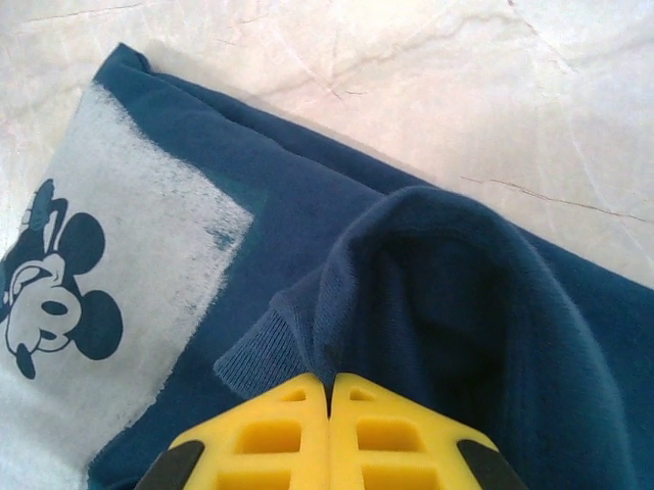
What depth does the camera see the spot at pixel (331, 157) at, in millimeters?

154 mm.

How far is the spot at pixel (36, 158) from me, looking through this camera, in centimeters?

23.2 cm.

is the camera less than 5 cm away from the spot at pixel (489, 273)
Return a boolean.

False

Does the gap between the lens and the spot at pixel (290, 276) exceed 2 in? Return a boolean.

True

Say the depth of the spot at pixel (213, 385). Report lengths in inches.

5.7 in.

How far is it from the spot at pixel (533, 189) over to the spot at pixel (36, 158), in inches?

10.2 in.

